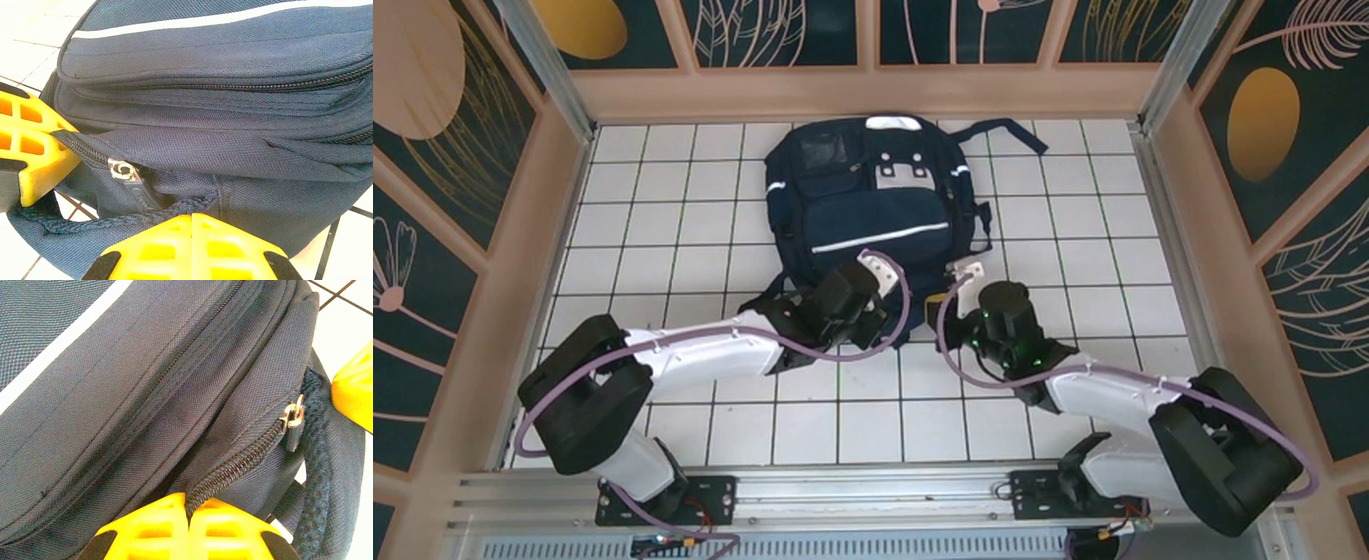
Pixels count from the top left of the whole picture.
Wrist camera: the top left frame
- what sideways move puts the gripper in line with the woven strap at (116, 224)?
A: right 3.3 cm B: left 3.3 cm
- B: left 3.3 cm
